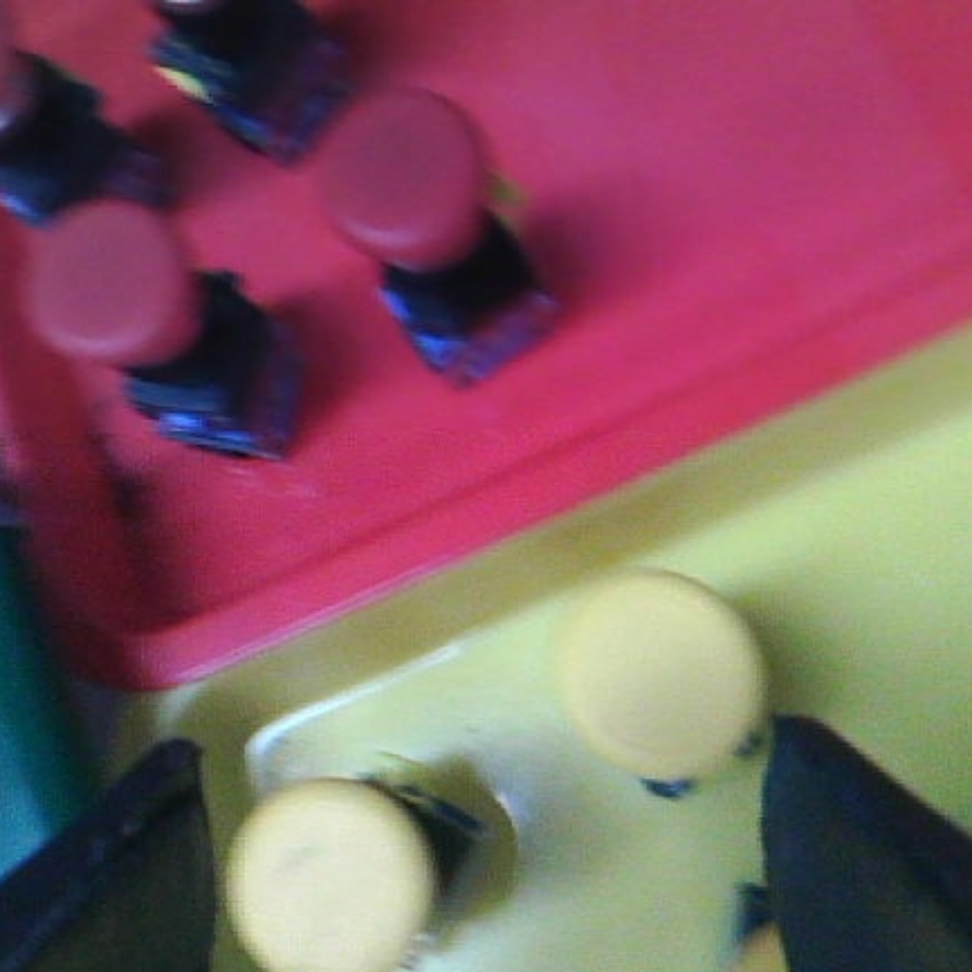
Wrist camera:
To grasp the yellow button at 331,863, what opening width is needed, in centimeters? 3.9
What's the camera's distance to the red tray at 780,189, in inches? 11.9
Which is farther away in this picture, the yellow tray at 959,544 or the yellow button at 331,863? yellow tray
